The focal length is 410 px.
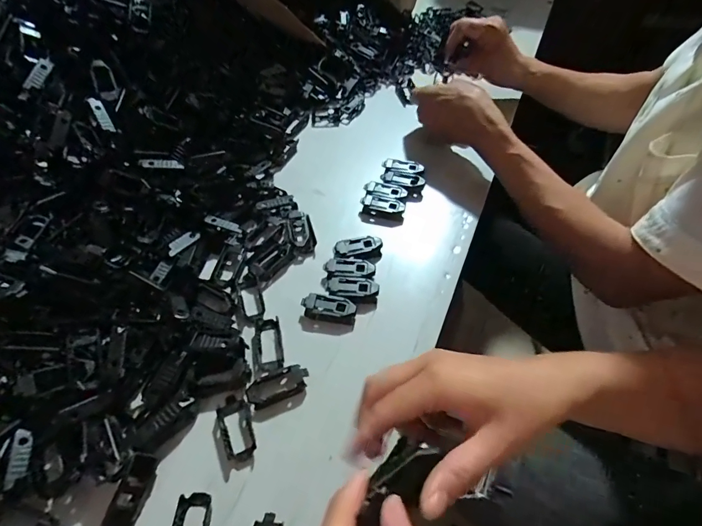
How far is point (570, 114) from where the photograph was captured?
23.64 inches

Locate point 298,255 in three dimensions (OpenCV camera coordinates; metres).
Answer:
(-0.053, -0.008, 0.424)

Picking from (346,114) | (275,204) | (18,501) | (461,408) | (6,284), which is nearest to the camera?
(461,408)

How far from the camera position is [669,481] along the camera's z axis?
0.336 metres

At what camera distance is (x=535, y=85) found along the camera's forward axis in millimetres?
565

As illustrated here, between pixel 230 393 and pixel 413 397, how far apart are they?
0.572ft

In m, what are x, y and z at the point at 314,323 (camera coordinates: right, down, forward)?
(-0.033, 0.056, 0.378)

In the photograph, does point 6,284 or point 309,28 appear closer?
point 6,284

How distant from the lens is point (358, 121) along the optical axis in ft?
1.820

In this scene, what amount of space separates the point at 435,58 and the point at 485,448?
2.016 ft

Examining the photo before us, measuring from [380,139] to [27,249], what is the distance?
15.58 inches

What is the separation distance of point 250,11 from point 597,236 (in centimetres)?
51.4

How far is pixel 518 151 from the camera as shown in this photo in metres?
0.422

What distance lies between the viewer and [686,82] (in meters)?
0.369

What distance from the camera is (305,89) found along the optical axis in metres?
0.565

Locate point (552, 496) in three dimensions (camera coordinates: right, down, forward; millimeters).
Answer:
(197, 228, 385)

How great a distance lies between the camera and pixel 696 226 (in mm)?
303

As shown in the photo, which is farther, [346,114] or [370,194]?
[346,114]

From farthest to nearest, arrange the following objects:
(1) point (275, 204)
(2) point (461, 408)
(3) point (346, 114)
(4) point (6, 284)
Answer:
1. (3) point (346, 114)
2. (1) point (275, 204)
3. (4) point (6, 284)
4. (2) point (461, 408)

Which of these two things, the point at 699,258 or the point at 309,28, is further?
the point at 309,28

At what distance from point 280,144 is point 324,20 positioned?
0.237 meters

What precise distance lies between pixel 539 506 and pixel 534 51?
29.53 inches

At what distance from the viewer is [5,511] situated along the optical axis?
0.975ft
